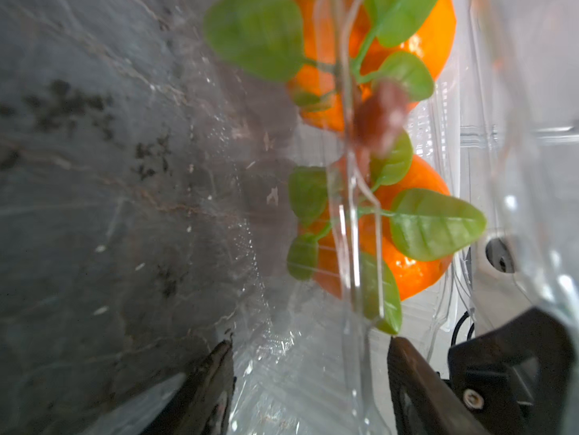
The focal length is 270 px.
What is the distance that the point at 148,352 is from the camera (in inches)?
2.97

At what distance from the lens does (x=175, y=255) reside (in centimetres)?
8.2

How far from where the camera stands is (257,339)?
12.3 centimetres

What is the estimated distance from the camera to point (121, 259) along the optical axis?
0.223 feet

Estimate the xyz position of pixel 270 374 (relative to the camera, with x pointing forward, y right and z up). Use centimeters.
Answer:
(13.7, -0.9, -7.3)

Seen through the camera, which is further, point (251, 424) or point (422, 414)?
point (251, 424)

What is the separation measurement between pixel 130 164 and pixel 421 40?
97mm

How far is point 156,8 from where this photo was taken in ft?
0.233

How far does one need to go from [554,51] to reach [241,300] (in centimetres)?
60.1

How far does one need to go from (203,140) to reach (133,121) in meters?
0.023

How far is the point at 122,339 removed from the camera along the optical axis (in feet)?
0.228

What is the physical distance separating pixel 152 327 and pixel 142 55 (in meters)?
0.066

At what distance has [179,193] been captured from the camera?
81 mm

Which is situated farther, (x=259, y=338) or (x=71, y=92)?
(x=259, y=338)

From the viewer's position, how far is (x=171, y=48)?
0.249ft

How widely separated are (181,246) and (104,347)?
28 mm

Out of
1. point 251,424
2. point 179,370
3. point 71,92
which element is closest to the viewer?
point 71,92

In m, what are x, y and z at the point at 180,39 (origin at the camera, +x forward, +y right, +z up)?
(0.078, -0.031, 0.048)

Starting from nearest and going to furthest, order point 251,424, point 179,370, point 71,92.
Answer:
1. point 71,92
2. point 179,370
3. point 251,424

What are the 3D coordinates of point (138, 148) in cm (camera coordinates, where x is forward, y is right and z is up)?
(7.0, -3.7, 1.6)

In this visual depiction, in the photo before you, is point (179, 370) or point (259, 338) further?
point (259, 338)

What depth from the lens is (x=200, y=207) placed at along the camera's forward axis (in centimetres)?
8.9

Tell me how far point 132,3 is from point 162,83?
0.017m
